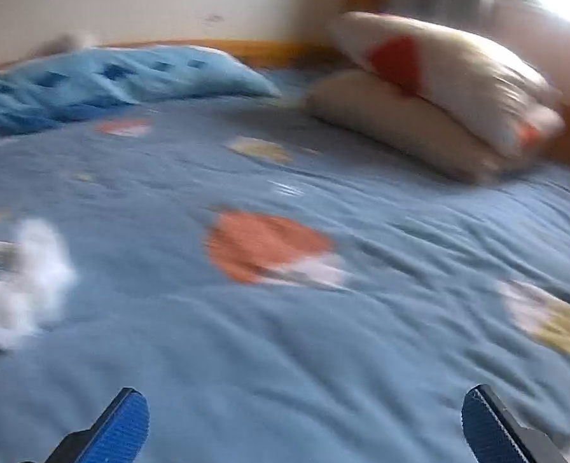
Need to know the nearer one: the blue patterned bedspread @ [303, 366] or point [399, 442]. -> Point [399, 442]
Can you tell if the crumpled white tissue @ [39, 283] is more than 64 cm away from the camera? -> No
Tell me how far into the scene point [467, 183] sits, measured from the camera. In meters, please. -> Around 0.685 m
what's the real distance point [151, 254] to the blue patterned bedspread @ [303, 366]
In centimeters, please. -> Around 21.0 cm
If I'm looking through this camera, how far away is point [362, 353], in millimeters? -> Around 293 mm
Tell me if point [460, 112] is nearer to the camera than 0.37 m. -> No
